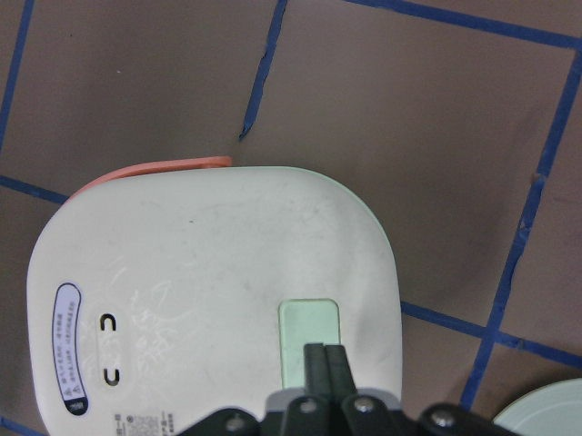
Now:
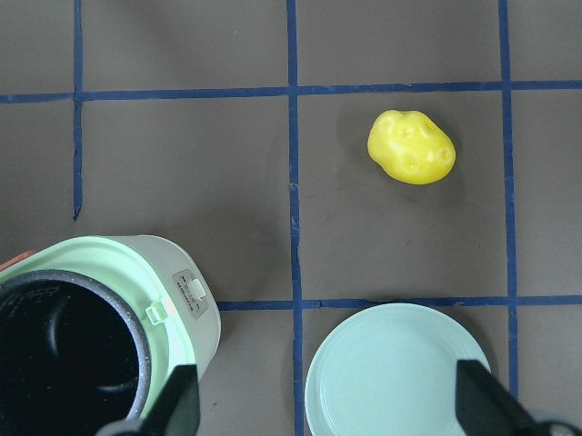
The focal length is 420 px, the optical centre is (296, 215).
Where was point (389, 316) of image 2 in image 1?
out of view
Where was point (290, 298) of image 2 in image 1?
[483, 323]
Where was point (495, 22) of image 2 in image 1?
out of view
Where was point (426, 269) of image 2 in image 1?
out of view
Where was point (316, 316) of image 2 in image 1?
[510, 358]
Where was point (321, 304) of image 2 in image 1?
[523, 346]
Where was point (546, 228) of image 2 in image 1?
out of view
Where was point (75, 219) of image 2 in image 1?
[241, 138]
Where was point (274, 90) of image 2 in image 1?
[557, 38]
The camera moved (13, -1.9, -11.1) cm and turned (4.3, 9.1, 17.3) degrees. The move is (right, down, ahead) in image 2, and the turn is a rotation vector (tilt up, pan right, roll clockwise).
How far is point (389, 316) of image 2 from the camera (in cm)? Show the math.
In image 1: out of view, so can't triangulate
Estimated depth ≈ 45.8 cm
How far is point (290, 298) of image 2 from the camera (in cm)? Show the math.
In image 1: (483, 323)
Lens distortion: small
Without the rotation = (483, 323) rotated by (-4.3, -9.1, -17.3) degrees = (438, 301)
Disparity in x = 438 - 290 = 148 px
Pixels from centre = 438 - 296 = 142 px
Depth = (focal length * move right - pixels from centre * move ahead) / disparity = (420 * 13 - 142 * (-11.1)) / 148 = (5460 - (-1576.2)) / 148 = 7036.2 / 148 = 47.5 cm
